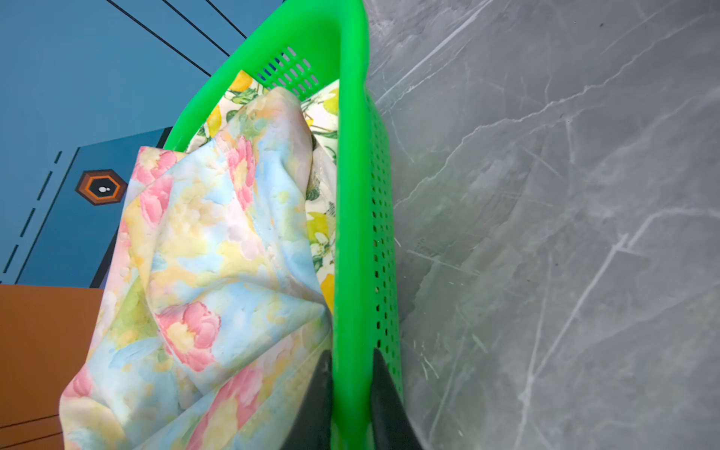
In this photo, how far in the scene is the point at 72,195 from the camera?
0.305 m

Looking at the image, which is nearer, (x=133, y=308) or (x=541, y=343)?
(x=541, y=343)

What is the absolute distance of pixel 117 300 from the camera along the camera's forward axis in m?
0.205

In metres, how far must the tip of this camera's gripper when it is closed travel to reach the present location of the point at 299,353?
0.030

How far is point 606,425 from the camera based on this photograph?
120 mm

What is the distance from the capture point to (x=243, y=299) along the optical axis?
0.141 meters

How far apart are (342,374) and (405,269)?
12.1 centimetres

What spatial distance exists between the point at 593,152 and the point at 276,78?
22.7 centimetres

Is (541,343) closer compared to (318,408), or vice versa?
(318,408)

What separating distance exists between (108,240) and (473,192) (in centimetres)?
45.3

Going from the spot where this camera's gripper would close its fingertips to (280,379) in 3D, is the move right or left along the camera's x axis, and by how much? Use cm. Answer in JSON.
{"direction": "left", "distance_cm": 3.0}

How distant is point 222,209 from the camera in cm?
17.3

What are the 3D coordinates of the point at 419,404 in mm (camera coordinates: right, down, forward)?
(44, 113, 164)

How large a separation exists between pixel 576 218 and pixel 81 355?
608mm

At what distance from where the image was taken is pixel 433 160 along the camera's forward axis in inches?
7.91

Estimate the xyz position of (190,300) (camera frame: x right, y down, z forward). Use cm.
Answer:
(-10.3, 4.9, 16.1)

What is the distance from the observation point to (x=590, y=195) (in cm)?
14.3

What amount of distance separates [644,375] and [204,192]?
0.866ft

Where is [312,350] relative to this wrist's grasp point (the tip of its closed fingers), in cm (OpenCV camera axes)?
(-1.7, 0.6, 2.0)

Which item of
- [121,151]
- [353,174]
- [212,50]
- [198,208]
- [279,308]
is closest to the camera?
[353,174]

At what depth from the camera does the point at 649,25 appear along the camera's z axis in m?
0.148

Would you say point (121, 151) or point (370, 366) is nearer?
point (370, 366)

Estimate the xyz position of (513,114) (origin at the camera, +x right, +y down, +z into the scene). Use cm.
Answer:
(11.4, -6.8, 17.7)

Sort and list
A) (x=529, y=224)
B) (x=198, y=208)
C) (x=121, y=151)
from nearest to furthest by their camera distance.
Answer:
(x=529, y=224) → (x=198, y=208) → (x=121, y=151)

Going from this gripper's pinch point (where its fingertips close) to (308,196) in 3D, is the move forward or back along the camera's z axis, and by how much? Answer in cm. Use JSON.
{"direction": "forward", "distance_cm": 5.8}

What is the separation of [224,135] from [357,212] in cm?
14.4

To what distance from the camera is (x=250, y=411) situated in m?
0.110
